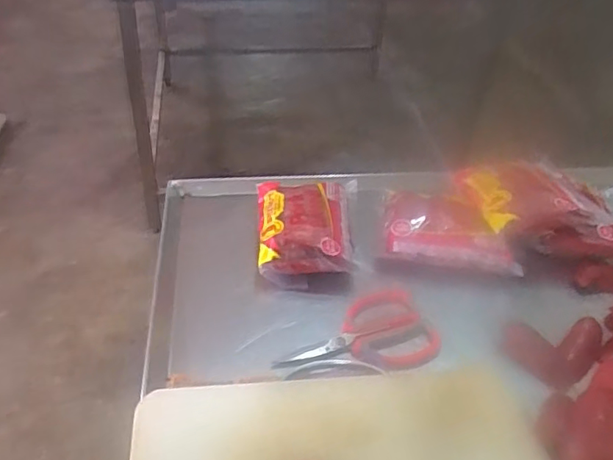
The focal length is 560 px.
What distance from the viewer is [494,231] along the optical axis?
0.567m

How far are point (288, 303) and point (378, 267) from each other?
105mm

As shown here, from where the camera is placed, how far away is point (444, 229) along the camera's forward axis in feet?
1.904

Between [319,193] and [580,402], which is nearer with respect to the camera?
[580,402]

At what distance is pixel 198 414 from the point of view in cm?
40.9

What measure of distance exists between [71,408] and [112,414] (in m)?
0.104

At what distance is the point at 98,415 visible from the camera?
4.482 feet

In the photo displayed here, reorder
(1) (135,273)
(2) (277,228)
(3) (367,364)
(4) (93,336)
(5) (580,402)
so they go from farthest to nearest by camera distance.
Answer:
(1) (135,273)
(4) (93,336)
(2) (277,228)
(3) (367,364)
(5) (580,402)

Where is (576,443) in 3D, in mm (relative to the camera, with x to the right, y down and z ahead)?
(193, 152, 398)

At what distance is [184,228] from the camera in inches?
25.39

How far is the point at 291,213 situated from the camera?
57.8 centimetres

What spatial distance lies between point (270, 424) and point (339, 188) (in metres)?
0.304

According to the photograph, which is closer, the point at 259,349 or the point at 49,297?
the point at 259,349

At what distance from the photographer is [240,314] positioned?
0.537 m

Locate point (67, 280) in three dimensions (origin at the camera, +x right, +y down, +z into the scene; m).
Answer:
(-0.722, 0.152, 1.683)

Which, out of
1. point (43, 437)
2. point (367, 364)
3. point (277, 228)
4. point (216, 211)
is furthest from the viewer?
point (43, 437)

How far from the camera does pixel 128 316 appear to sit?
1.563 m

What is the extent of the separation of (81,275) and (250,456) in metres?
1.458

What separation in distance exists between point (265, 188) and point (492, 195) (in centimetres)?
24.9

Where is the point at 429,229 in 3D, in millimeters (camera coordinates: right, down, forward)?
(128, 0, 580)

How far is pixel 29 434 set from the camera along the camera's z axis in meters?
1.312

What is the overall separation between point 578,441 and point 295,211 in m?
0.321

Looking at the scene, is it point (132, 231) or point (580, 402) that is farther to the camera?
point (132, 231)
